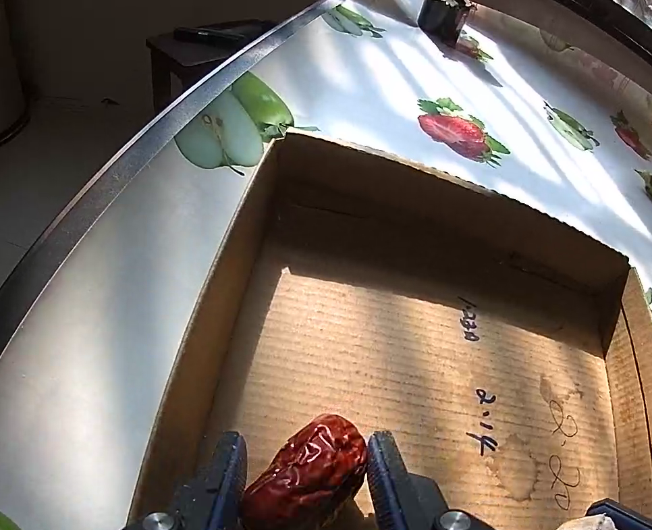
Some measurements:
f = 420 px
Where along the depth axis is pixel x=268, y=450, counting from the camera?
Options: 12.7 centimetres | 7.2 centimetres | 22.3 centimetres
12.7 centimetres
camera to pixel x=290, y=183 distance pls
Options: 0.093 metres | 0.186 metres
0.186 metres
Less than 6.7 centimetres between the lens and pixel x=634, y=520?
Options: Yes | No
No
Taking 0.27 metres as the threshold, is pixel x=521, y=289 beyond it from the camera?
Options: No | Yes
No
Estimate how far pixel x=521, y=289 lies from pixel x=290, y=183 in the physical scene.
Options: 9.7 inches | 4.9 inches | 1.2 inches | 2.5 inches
4.9 inches
